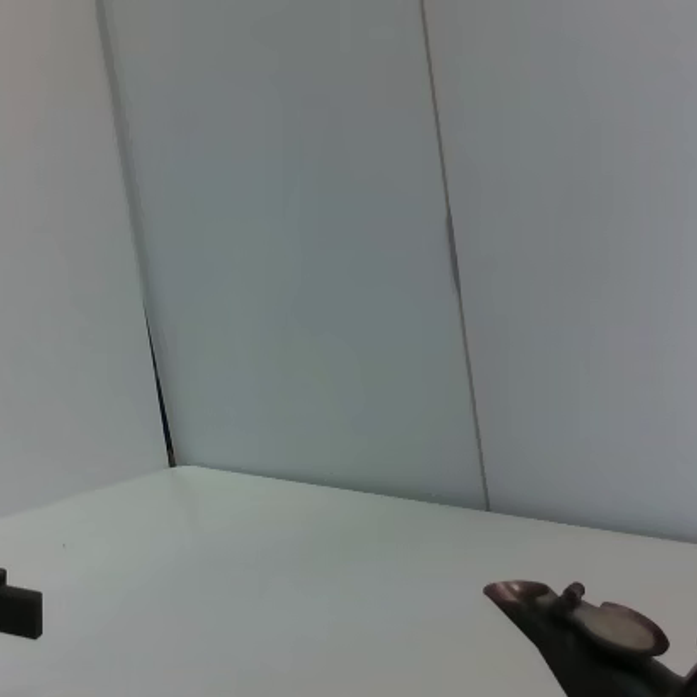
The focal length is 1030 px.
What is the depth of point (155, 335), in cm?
98.8
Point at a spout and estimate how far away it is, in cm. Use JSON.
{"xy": [595, 646], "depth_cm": 29.1}
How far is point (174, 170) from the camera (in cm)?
89.6
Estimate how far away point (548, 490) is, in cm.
67.4
